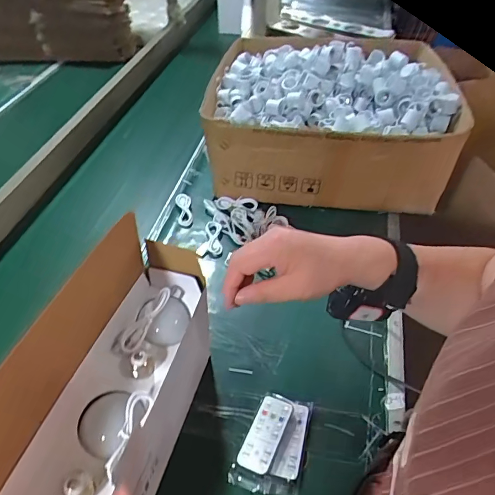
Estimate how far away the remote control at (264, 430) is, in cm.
48.5
